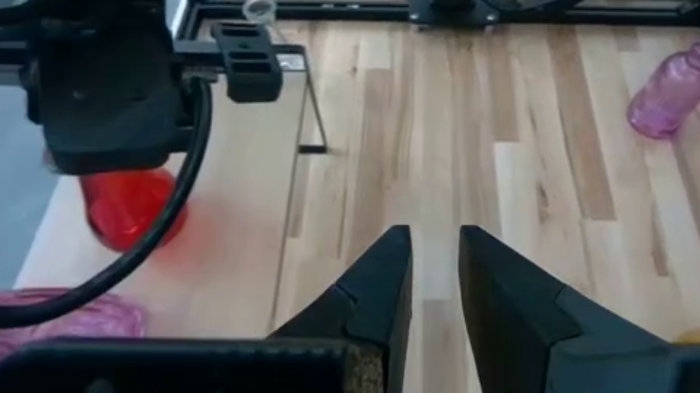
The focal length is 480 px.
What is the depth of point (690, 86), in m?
0.52
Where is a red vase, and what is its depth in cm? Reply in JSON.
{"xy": [126, 196], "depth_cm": 33.0}
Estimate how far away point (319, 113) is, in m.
0.61
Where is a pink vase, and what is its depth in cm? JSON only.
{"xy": [678, 86], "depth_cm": 52.6}
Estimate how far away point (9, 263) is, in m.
1.37
